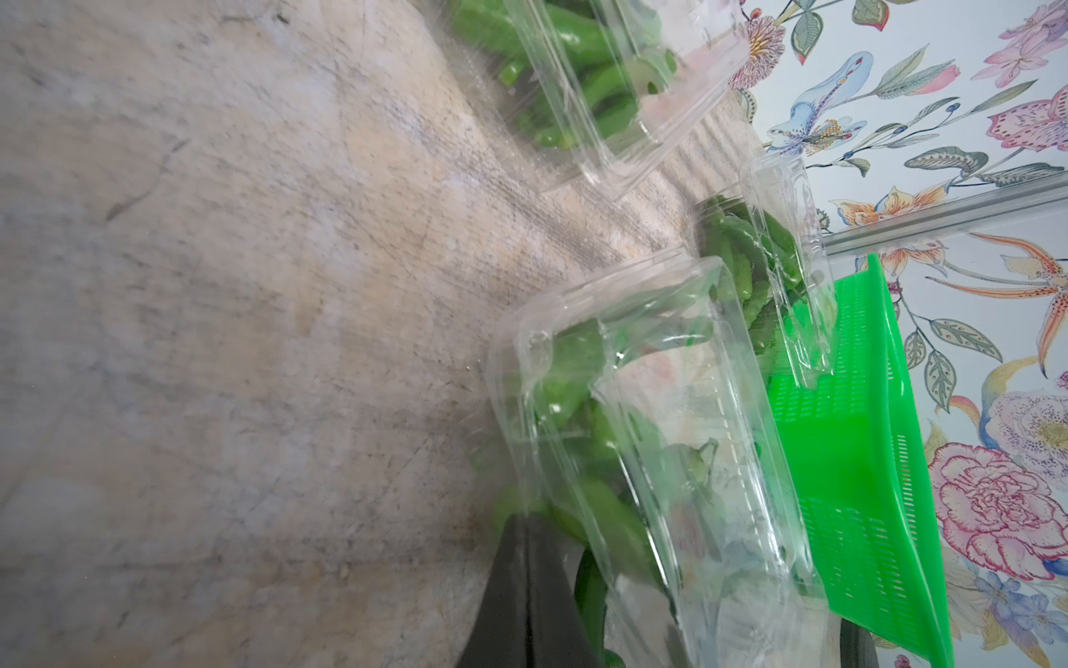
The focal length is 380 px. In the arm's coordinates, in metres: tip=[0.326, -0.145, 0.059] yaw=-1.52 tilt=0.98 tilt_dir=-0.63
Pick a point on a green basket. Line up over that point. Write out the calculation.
Green basket: pixel (851, 425)
Where the gripper would land: (431, 506)
Offset right in the picture ≈ 0.309 m
Offset up in the picture ≈ 0.024 m
Picture right, in the arm's axes = (cos(yaw), sin(yaw)) = (cos(-1.52), sin(-1.52)) = (0.051, -0.999)
Picture up, in the arm's axes = (-sin(yaw), cos(yaw)) = (0.999, 0.051)
Move = offset right × picture right + offset up × picture up = 0.309 × (0.051, -0.999) + 0.024 × (0.999, 0.051) = (0.040, -0.307) m
Target = tip + move = (0.326, -0.145) + (0.040, -0.307) = (0.366, -0.452) m
Length of the move = √(0.040² + (-0.307)²) = 0.310 m
Lined up to begin with (within 0.02 m)? 0.310 ≥ 0.02, so no
